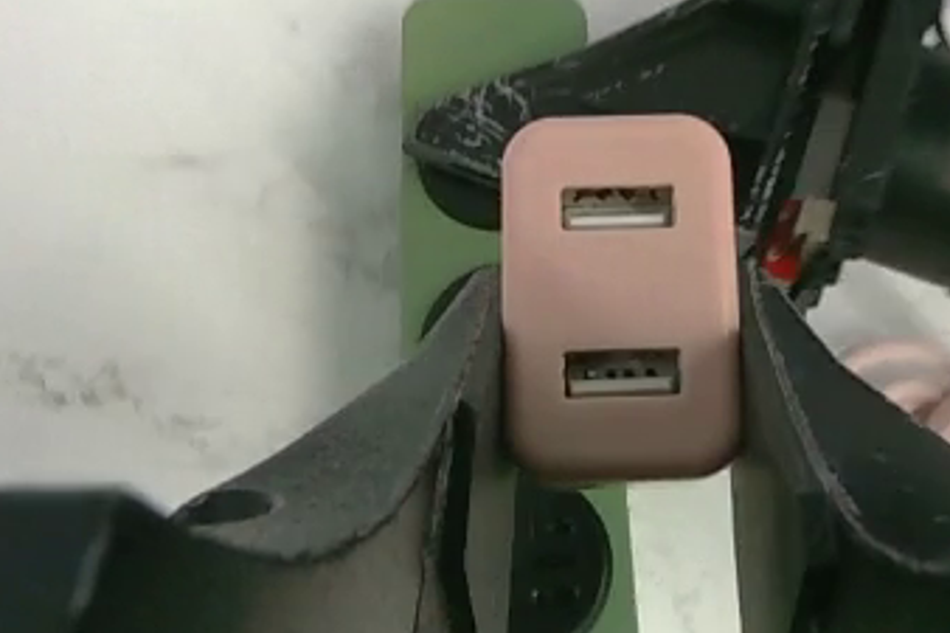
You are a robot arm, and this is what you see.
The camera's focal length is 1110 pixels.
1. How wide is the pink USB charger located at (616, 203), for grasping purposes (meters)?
0.026 meters
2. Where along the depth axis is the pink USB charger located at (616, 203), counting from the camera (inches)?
5.0 inches
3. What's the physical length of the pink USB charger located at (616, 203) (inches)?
1.6 inches
